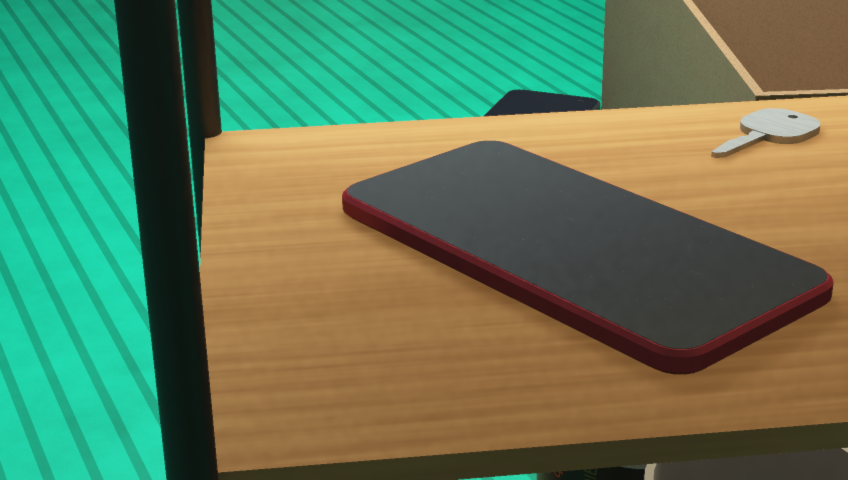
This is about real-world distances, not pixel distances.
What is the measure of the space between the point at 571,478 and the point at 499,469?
0.18 meters

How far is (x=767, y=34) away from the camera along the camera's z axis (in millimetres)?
1090

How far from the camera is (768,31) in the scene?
42.89 inches

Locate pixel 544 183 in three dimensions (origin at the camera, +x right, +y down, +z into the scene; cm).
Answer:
(4.3, -2.0, 52.1)

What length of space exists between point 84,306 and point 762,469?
0.47 m

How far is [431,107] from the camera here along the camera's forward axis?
116.4cm

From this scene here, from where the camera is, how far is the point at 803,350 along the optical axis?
1.407 ft

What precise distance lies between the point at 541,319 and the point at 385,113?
71.9 cm

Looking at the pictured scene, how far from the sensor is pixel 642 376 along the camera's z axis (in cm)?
41.7

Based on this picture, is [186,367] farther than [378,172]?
No

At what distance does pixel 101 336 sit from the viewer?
838 mm

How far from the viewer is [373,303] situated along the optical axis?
18.08 inches

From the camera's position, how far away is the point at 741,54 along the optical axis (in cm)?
109.6

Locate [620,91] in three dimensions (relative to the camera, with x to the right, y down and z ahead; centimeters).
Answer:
(13.7, -10.4, 103.0)

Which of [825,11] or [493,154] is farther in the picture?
[825,11]

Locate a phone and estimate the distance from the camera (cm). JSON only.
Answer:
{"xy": [592, 254], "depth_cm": 46.9}

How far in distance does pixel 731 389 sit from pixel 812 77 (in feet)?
2.44

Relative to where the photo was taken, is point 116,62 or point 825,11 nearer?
point 825,11
